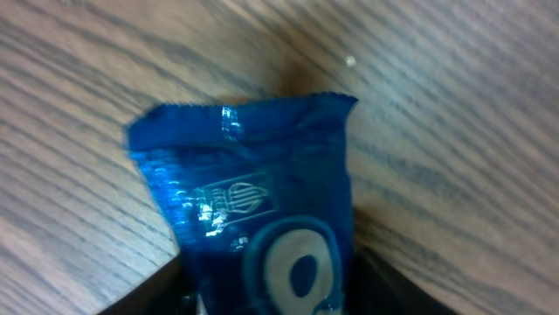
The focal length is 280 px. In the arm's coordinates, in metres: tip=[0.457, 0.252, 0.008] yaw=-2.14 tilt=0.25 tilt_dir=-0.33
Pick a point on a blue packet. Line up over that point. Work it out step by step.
Blue packet: at (253, 218)
Spot straight below the gripper: (276, 260)
Error right in the image ~ -0.005 m
Error up in the image ~ 0.023 m
Image right, in the arm's axes = (cos(yaw), sin(yaw)) = (cos(-2.14), sin(-2.14)) = (-0.539, -0.842)
Image up, in the arm's axes = (-sin(yaw), cos(yaw)) = (0.842, -0.539)
Move = error right * image right + error up * image up = -0.005 * (-0.539, -0.842) + 0.023 * (0.842, -0.539) = (0.022, -0.008) m
New position = tip + move = (0.457, 0.252) + (0.022, -0.008) = (0.479, 0.244) m
Length of the move = sqrt(0.022**2 + (-0.008)**2) = 0.023 m
Lined up before moving (within 0.02 m)? 0.023 >= 0.02, so no
